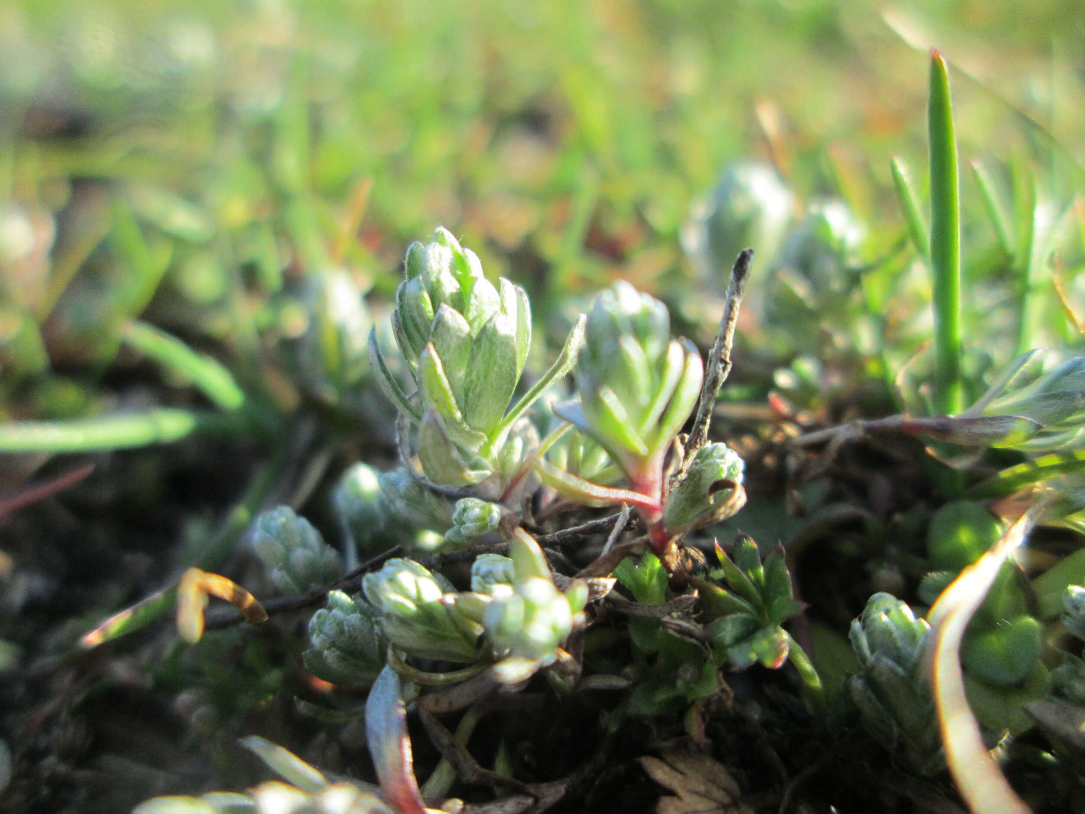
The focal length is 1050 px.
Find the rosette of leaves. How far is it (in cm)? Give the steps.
Location: (630, 400)
Opposite edges: (635, 289), (656, 549)
Span in pixels = √((656 - 635)² + (549 - 289)²) = 261 px
Physical span ≈ 1.7 cm
Depth = focal length × physical span / span in pixels = 1050 × 1.7 / 261 = 6.8 cm
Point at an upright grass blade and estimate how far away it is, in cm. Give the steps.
Location: (946, 242)
Opposite edges: (933, 50), (949, 411)
Span in pixels = √((949 - 933)² + (411 - 50)²) = 361 px
Physical span ≈ 2.8 cm
Depth = focal length × physical span / span in pixels = 1050 × 2.8 / 361 = 8.1 cm
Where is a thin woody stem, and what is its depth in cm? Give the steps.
Location: (717, 359)
Opposite edges: (680, 479), (750, 248)
Span in pixels = √((750 - 680)² + (479 - 248)²) = 241 px
Physical span ≈ 1.7 cm
Depth = focal length × physical span / span in pixels = 1050 × 1.7 / 241 = 7.4 cm
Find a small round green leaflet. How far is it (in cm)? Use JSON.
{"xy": [960, 535], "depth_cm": 8.1}
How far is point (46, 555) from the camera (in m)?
0.101
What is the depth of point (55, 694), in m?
0.089
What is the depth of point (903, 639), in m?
0.069
